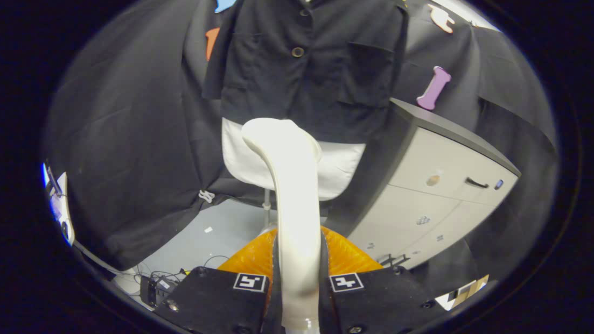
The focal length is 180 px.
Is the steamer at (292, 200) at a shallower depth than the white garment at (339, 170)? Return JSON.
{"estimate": true}
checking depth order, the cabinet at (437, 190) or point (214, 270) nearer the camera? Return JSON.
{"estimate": "point (214, 270)"}
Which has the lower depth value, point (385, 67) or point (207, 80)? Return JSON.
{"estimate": "point (385, 67)"}
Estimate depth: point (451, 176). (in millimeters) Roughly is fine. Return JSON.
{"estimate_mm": 261}
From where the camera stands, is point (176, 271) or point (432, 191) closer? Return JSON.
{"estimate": "point (432, 191)"}
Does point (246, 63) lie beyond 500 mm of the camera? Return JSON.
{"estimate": false}
